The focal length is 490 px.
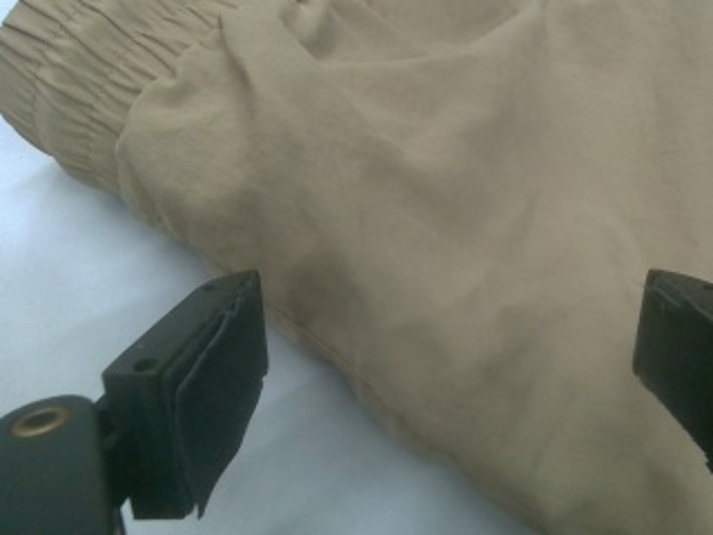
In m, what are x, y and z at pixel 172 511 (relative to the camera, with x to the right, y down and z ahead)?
(-0.025, 0.034, 0.069)

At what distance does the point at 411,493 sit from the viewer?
12.6 cm

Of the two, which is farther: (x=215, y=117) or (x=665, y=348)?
(x=215, y=117)

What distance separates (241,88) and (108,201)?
0.068m

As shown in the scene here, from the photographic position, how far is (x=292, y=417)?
13.5 centimetres

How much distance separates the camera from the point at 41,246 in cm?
15.8

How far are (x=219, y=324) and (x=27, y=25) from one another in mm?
125

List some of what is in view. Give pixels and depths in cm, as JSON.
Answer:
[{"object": "white tabletop", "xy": [27, 293], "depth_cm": 15.0}]

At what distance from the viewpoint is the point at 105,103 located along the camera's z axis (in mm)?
141

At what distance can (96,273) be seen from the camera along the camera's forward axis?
0.509 feet

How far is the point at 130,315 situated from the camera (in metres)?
0.148

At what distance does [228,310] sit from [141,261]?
90mm

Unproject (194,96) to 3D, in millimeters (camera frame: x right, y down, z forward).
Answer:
(-43, -46, 135)

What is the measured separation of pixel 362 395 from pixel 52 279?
0.326 ft

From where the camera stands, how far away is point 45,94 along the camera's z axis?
144 mm

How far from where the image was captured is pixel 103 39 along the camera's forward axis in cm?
14.3

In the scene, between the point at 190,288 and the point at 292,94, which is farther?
the point at 190,288

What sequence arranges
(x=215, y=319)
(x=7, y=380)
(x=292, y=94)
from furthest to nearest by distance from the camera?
(x=7, y=380) > (x=292, y=94) > (x=215, y=319)
